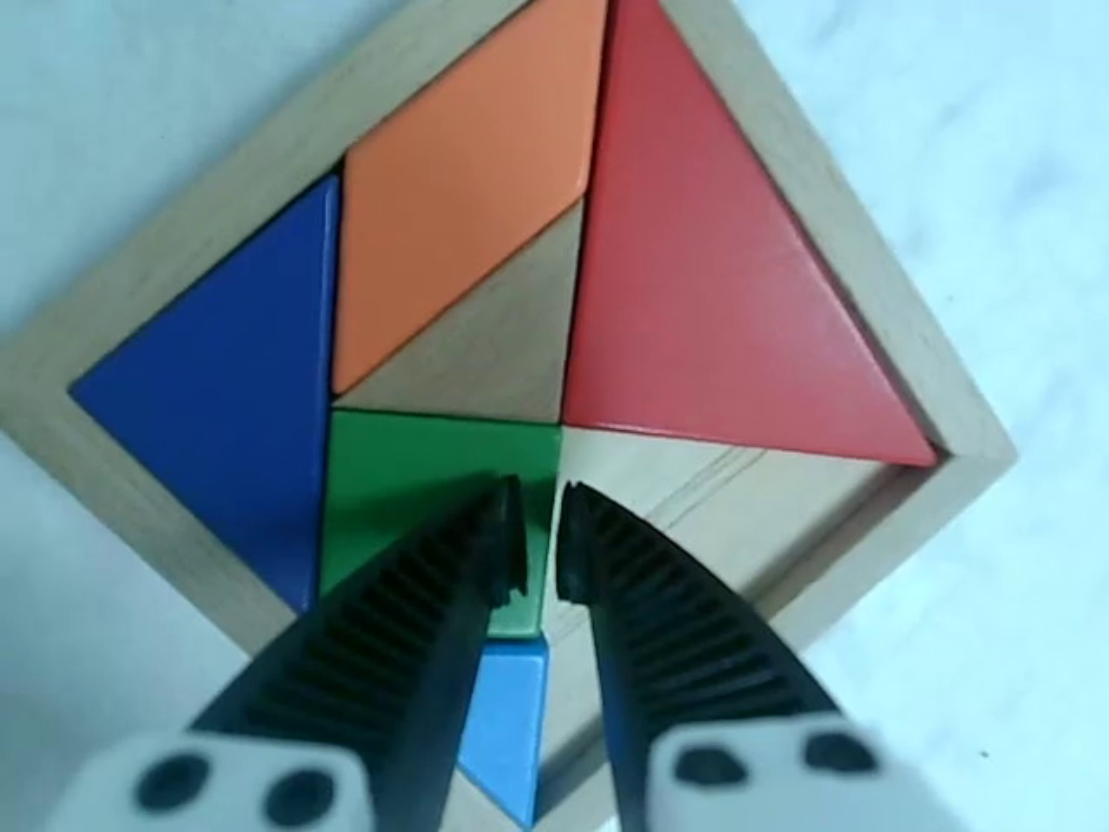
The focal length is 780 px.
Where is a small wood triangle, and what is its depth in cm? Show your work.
Pixel: (487, 359)
Opposite edges: (458, 302), (555, 420)
Apparent span = sqrt((555 - 458)**2 + (420 - 302)**2) = 153 px
Real span ~ 2.4 cm
Distance = focal length * real span / apparent span = 780 * 2.4 / 153 = 12.2 cm
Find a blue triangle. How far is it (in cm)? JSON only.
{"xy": [214, 394], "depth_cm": 11.4}
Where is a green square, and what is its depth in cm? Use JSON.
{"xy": [402, 468], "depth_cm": 11.9}
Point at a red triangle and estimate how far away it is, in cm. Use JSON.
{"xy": [718, 337], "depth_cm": 12.7}
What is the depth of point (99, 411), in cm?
11.1
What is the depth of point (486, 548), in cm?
11.0
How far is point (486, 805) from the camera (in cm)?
13.4
